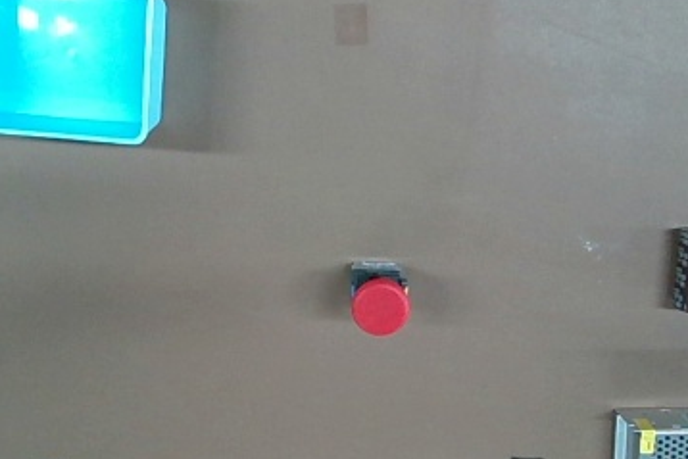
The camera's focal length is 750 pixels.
<question>The cyan plastic bin @ (37, 50) doesn't move. Which direction in the frame, up or down, does the red button have to travel to reach it?</question>
<answer>Up</answer>
<question>Would you say the red button is narrower than 1.8cm? Write 1 for yes and 0 for no.</question>
<answer>0</answer>
<question>Where the red button is the reference, is the cyan plastic bin @ (37, 50) right or left of it in the photo?</question>
<answer>Left</answer>
